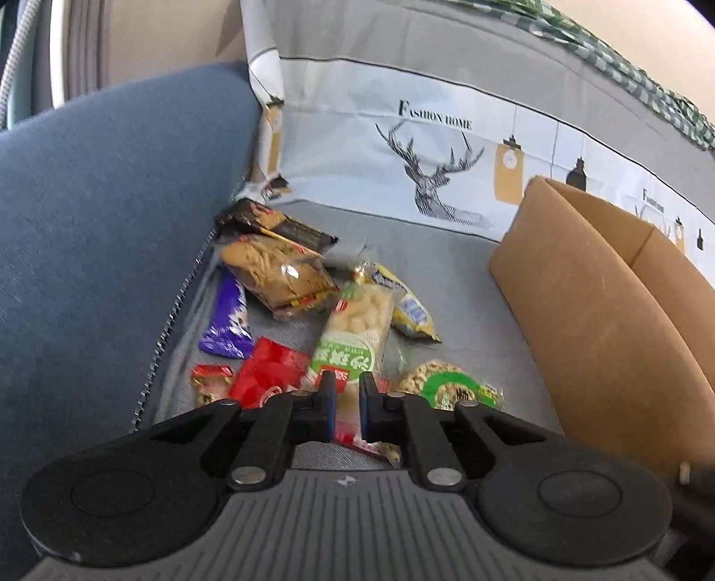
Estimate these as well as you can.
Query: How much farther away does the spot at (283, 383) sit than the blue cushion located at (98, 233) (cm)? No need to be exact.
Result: 9 cm.
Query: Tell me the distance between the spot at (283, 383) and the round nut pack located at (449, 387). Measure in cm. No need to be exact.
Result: 11 cm.
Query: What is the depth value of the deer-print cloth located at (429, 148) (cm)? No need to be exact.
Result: 50 cm.
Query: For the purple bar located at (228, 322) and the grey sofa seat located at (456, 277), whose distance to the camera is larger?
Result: The grey sofa seat.
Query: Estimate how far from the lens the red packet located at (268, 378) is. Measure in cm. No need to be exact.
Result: 21 cm.
